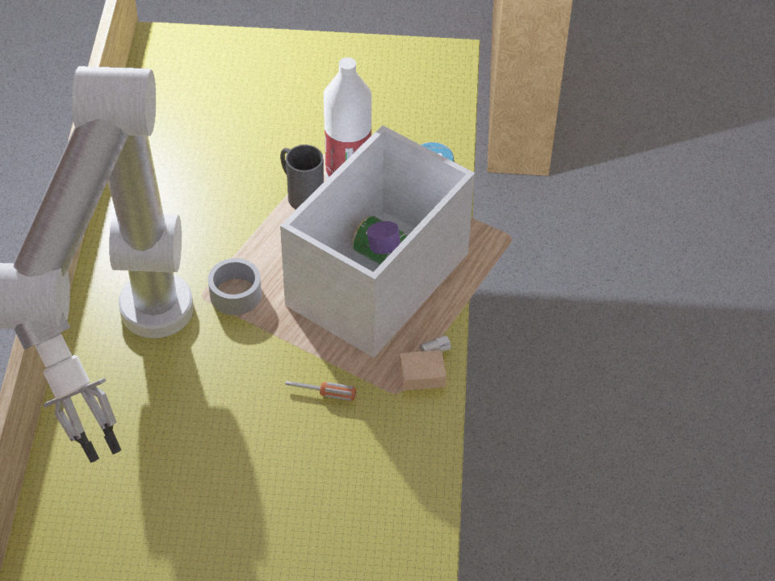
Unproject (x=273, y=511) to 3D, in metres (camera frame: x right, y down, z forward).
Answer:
(-0.188, 0.363, 2.567)

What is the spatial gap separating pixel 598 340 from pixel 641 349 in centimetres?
10.8

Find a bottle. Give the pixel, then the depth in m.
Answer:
(345, 115), 2.831 m

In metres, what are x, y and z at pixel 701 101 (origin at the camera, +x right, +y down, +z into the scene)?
(0.891, -0.538, 4.435)

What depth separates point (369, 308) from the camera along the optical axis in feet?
8.751

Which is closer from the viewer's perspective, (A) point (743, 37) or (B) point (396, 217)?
(B) point (396, 217)

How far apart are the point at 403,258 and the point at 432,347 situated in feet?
0.618

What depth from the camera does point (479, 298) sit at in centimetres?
397.4

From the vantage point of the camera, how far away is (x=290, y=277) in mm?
2760

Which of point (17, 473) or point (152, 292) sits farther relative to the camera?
point (152, 292)

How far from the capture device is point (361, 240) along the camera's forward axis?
286.0 centimetres

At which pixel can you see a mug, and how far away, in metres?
(302, 172), 2.896 metres

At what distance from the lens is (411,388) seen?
8.921 ft

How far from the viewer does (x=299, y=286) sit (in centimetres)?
276.0

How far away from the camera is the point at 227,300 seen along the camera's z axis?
279.1 cm

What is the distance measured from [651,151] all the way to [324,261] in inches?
74.15

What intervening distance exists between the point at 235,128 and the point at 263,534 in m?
0.931

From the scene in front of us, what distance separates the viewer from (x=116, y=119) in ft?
7.602
